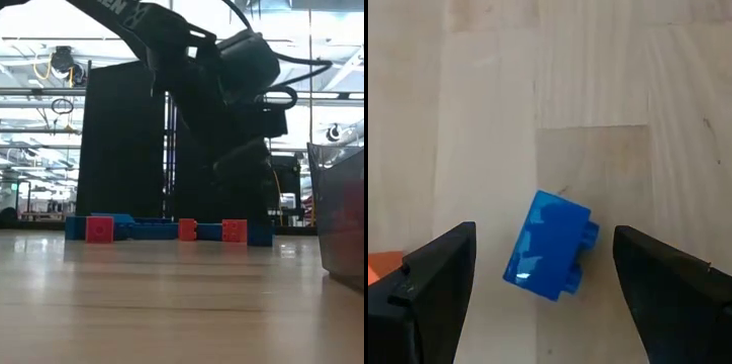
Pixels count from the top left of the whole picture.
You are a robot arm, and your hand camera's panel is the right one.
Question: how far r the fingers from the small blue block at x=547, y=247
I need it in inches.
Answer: 0.2in

